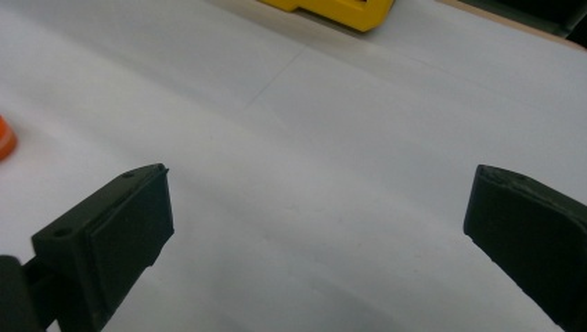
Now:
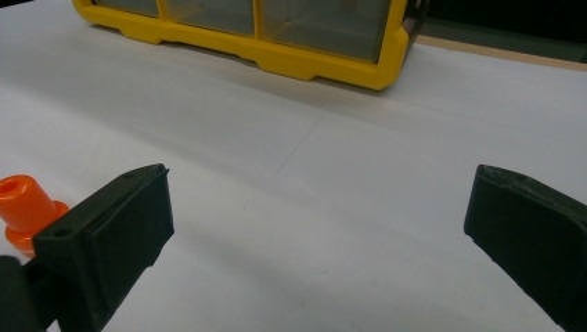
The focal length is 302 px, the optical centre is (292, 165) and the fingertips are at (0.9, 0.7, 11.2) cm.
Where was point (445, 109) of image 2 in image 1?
[425, 62]
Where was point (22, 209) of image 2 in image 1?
out of view
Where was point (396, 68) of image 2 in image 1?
[384, 10]
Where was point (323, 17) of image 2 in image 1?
out of view
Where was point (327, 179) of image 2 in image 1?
[301, 117]
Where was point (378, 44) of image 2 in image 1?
out of view
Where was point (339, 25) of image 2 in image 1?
out of view
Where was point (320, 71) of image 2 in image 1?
[303, 2]
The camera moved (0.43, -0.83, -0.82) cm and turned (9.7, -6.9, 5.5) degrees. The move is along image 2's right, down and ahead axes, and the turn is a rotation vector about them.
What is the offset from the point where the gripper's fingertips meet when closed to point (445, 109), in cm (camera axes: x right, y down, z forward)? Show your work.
In image 1: (425, 62)
Lens distortion: small, but the point shifts too little to triangulate reliably
Estimated depth ~ 25.6 cm
Right of the camera = (x - centre x) * depth / focal length = (445 - 292) * 25.6 / 302 = 13.0 cm
Down from the camera = (y - centre y) * depth / focal length = (109 - 165) * 25.6 / 302 = -4.7 cm
From the fingertips = (right, down, depth) - fingertips = (13.0, -4.7, 25.6) - (0.9, 0.7, 11.2) = (12.1, -5.4, 14.4) cm
Between the fingers? no
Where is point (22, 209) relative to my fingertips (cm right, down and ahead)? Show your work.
In image 1: out of view, so can't triangulate
Estimated depth ~ 13.0 cm
Right of the camera = (x - centre x) * depth / focal length = (22 - 292) * 13.0 / 302 = -11.6 cm
Down from the camera = (y - centre y) * depth / focal length = (209 - 165) * 13.0 / 302 = 1.9 cm
From the fingertips = (right, down, depth) - fingertips = (-11.6, 1.9, 13.0) - (0.9, 0.7, 11.2) = (-12.5, 1.2, 1.8) cm
Between the fingers? no
